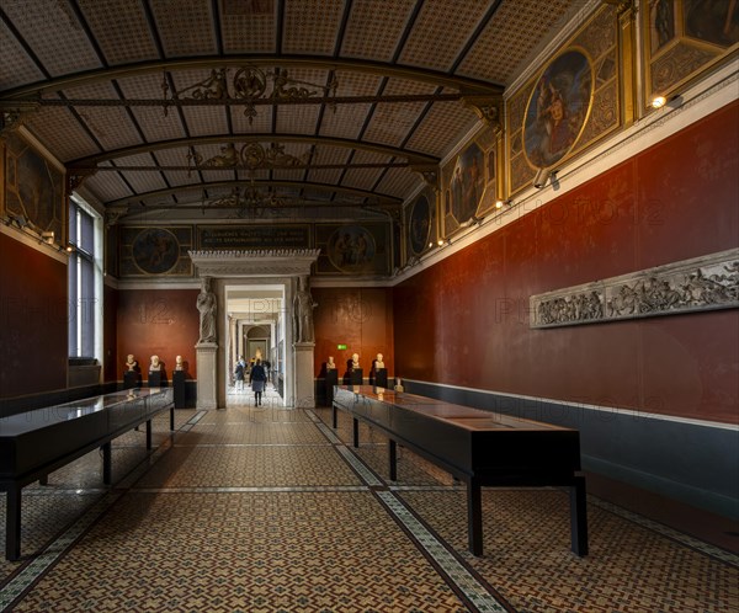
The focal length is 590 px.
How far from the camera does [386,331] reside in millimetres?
19734

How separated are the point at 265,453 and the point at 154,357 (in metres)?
10.3

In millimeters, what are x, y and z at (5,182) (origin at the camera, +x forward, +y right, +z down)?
(10469, -6444, -2192)

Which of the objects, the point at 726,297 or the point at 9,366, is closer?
the point at 726,297

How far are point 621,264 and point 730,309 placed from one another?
1.77 m

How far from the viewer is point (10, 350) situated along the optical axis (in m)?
10.6

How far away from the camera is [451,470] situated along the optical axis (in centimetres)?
512

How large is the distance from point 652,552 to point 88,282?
1614 centimetres

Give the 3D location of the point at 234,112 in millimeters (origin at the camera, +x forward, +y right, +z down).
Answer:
(12648, -2885, -4150)

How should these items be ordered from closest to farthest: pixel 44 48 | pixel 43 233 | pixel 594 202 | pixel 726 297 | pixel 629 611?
pixel 629 611 < pixel 726 297 < pixel 594 202 < pixel 44 48 < pixel 43 233

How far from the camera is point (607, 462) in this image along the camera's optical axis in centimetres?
729

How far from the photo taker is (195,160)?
1465 cm

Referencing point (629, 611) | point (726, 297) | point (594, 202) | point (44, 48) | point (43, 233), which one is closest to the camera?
point (629, 611)

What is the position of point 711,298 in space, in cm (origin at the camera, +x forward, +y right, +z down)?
(541, 313, -7)

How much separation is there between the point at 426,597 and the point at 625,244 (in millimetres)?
4729

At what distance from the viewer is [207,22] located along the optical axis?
9109mm

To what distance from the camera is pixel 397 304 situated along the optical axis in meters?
19.2

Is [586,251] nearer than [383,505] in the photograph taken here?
No

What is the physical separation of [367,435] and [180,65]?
7414mm

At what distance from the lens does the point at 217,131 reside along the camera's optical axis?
13484 mm

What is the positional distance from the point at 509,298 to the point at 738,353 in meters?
5.11

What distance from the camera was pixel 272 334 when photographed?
35.4m

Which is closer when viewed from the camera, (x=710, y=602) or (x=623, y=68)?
(x=710, y=602)
